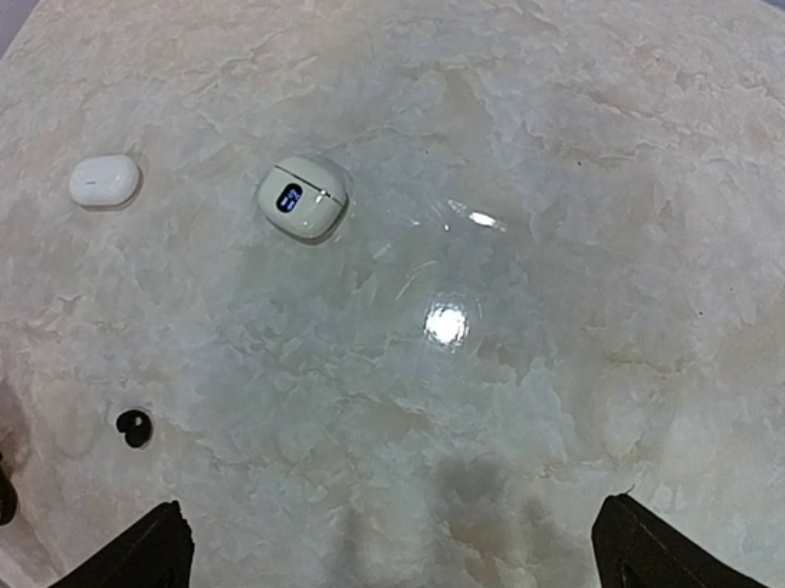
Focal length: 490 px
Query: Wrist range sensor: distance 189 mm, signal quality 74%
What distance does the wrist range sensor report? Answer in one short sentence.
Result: The wrist range sensor reports a distance of 189 mm.
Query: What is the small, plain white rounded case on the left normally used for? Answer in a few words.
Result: Storing and charging wireless earbuds
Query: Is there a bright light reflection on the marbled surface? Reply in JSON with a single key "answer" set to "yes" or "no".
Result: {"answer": "yes"}
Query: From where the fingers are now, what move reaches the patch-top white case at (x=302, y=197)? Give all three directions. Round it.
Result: 5 centimeters to the left, 1 centimeter up and 22 centimeters forward
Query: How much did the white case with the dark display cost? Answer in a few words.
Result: Can't tell from the photo
